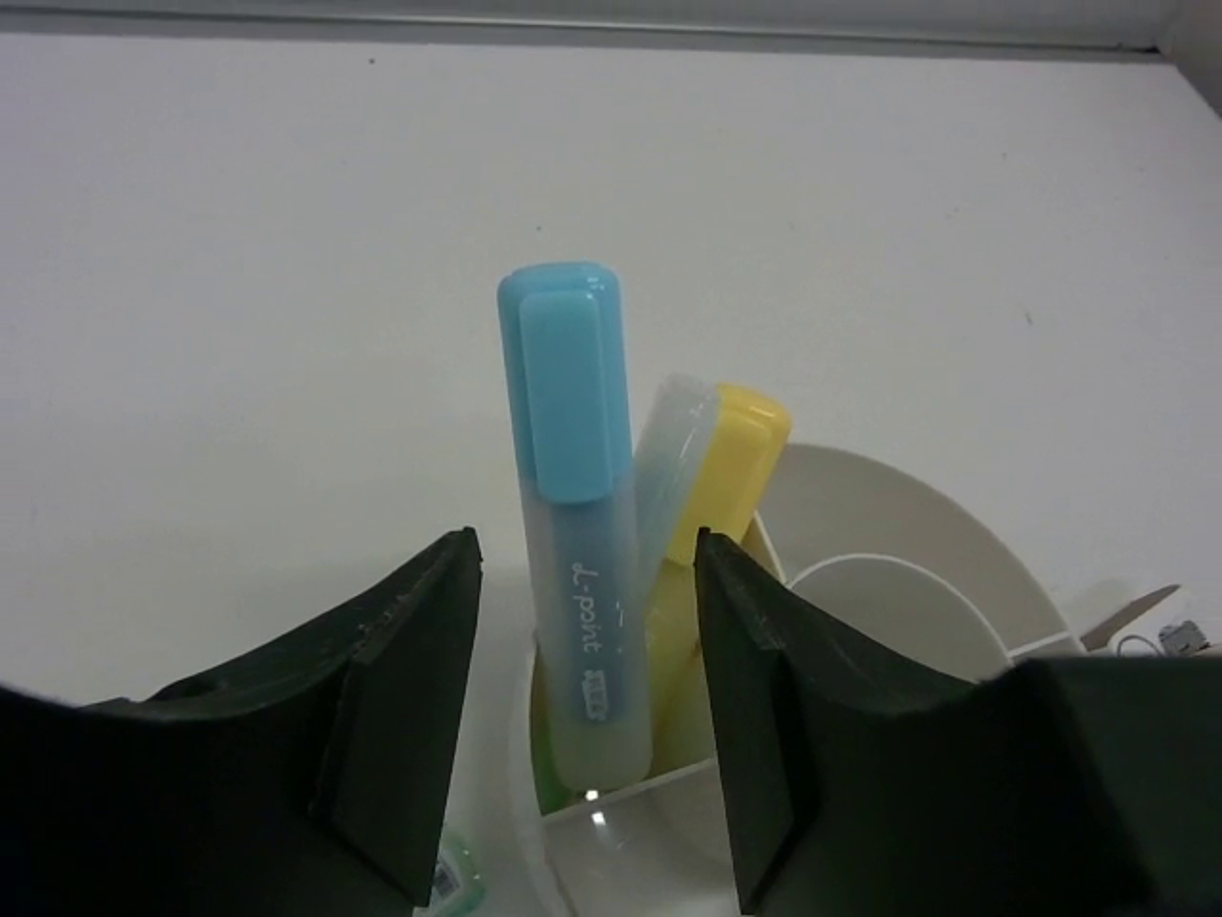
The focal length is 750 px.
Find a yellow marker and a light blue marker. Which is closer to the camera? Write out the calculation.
Yellow marker: pixel (753, 425), depth: about 17.3 cm
Light blue marker: pixel (562, 329), depth: about 12.5 cm
Depths: 12.5 < 17.3
Answer: light blue marker
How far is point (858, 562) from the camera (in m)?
0.167
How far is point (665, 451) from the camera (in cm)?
16.8
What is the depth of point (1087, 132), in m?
0.491
